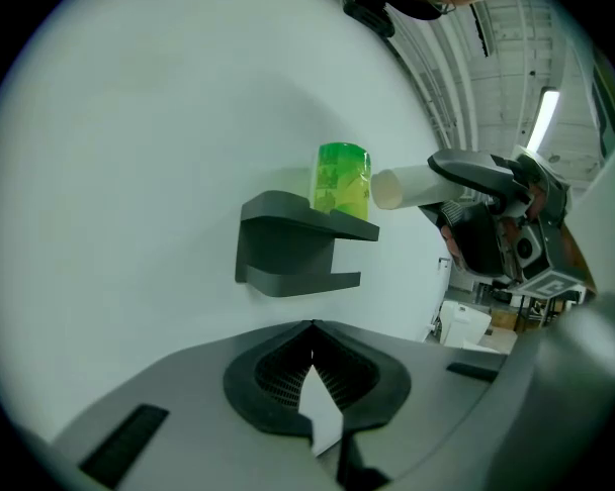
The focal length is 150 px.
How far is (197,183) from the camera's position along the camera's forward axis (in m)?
0.147

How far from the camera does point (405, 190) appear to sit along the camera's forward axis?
0.107 meters

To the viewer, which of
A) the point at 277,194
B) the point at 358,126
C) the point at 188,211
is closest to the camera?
the point at 277,194

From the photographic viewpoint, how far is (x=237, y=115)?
0.156 m

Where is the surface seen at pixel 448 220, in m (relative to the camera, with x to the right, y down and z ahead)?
(0.151, -0.026, 0.127)

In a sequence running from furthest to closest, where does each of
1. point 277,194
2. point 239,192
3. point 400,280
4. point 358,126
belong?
point 400,280 → point 358,126 → point 239,192 → point 277,194

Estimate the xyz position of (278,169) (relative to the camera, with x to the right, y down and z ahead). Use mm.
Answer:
(-42, -110, 204)

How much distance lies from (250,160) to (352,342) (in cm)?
21.9

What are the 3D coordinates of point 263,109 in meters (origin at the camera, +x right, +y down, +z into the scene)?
(-0.065, -0.198, 0.174)

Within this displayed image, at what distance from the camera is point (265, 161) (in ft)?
0.626

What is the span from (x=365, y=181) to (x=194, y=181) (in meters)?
0.208

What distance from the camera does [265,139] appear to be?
18.6 cm

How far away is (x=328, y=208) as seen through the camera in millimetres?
176

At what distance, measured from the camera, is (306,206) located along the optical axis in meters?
0.126

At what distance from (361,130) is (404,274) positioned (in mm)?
529

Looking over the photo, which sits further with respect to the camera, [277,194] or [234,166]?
[234,166]

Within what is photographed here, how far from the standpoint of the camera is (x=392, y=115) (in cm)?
43.3

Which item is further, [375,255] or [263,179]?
[375,255]

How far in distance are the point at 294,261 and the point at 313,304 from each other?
95mm

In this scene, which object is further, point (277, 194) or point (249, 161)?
point (249, 161)

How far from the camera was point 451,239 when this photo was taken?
0.127 metres

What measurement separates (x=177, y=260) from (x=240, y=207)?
9.6cm

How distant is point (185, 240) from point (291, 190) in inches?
6.14
